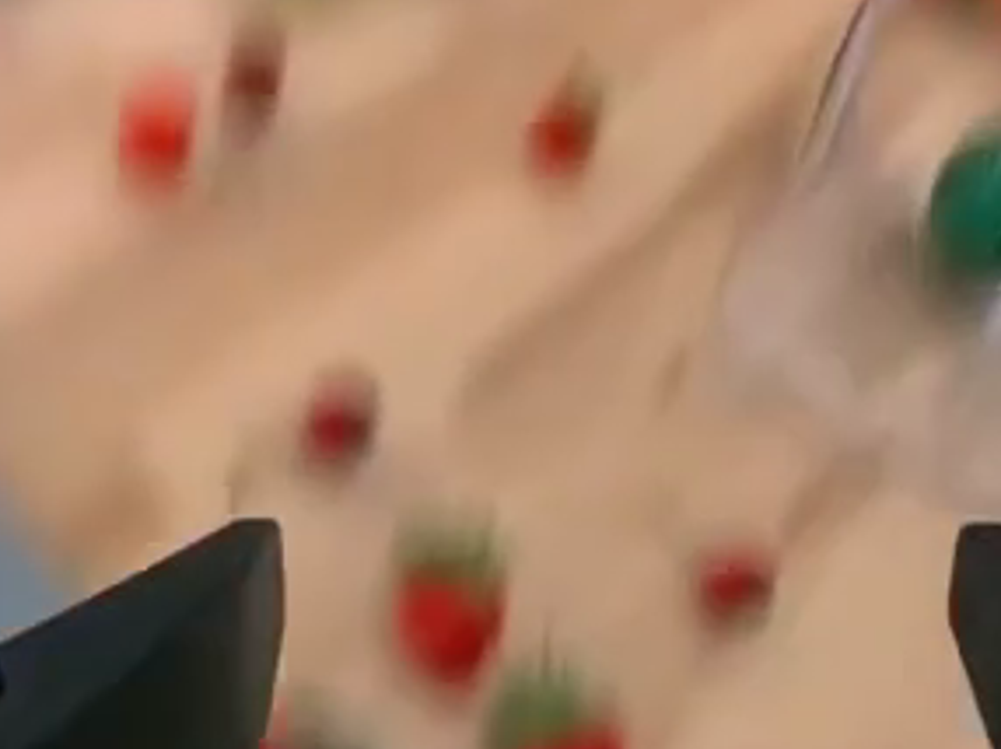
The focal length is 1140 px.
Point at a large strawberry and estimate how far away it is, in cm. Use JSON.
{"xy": [446, 551], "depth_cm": 31.5}
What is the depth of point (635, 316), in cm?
36.5
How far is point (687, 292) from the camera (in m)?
0.374
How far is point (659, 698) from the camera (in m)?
0.316
